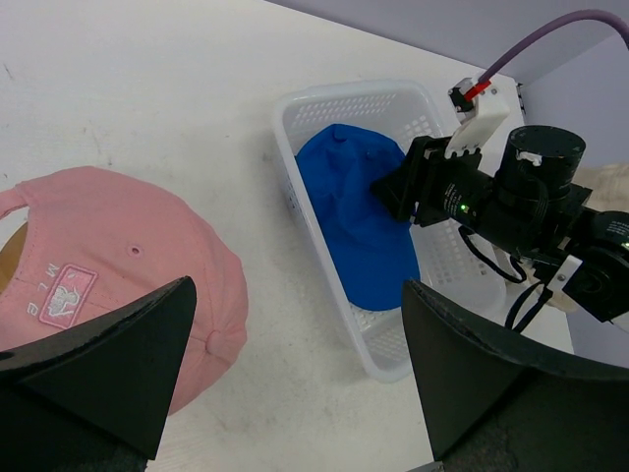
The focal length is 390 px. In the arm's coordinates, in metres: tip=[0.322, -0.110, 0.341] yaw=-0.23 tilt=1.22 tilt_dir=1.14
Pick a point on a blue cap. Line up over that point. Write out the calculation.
Blue cap: at (339, 162)
Going straight down, the gripper lands at: (225, 309)
Offset right in the image ≈ 0.171 m
Offset up in the image ≈ 0.207 m
Image right, in the arm's axes = (cos(yaw), sin(yaw)) = (cos(-0.23), sin(-0.23)) = (0.974, -0.228)
Image up, in the arm's axes = (-sin(yaw), cos(yaw)) = (0.228, 0.974)
Move = offset right × image right + offset up × image up = 0.171 × (0.974, -0.228) + 0.207 × (0.228, 0.974) = (0.214, 0.163) m
Goal = tip + move = (0.322, -0.110) + (0.214, 0.163) = (0.536, 0.053) m
Distance to move = √(0.214² + 0.163²) = 0.269 m
Lined up to begin with (within 0.02 m)? 0.269 ≥ 0.02, so no
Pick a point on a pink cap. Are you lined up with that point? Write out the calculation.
Pink cap: at (110, 236)
Going straight down, the gripper lands at: (225, 309)
Offset right in the image ≈ -0.068 m
Offset up in the image ≈ 0.033 m
Image right, in the arm's axes = (cos(yaw), sin(yaw)) = (cos(-0.23), sin(-0.23)) = (0.974, -0.228)
Image up, in the arm's axes = (-sin(yaw), cos(yaw)) = (0.228, 0.974)
Move = offset right × image right + offset up × image up = -0.068 × (0.974, -0.228) + 0.033 × (0.228, 0.974) = (-0.059, 0.048) m
Goal = tip + move = (0.322, -0.110) + (-0.059, 0.048) = (0.263, -0.062) m
Distance to move = √((-0.059)² + 0.048²) = 0.076 m
Lined up (within 0.02 m)? 0.076 ≥ 0.02, so no
